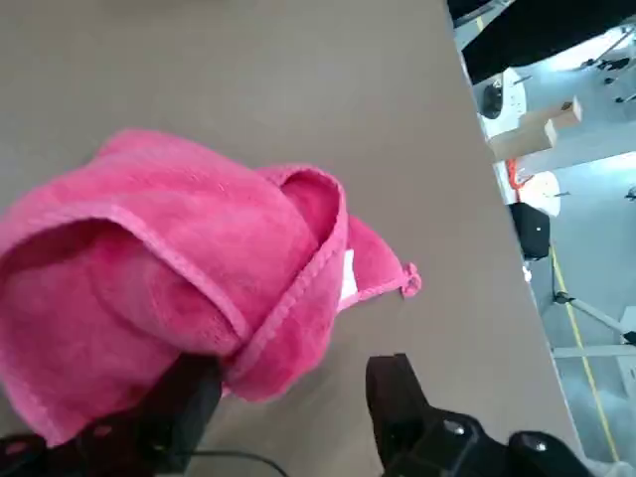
depth to the spot at pixel column 547, row 201: 208.8 centimetres
distance from camera to the spot at pixel column 529, row 317: 38.0 centimetres
sensor-to-spot at pixel column 406, row 73 distance: 29.4 centimetres
the spot at pixel column 604, row 130 depth estimate: 162.8 centimetres
estimated depth of the spot at pixel column 380, row 311: 24.7 centimetres
lens-to-spot at pixel column 519, row 386 distance: 35.2 centimetres
depth at the spot at pixel column 233, row 358: 13.4 centimetres
direct distance the spot at pixel column 547, row 201–the spot at pixel column 519, row 386: 206.2 centimetres
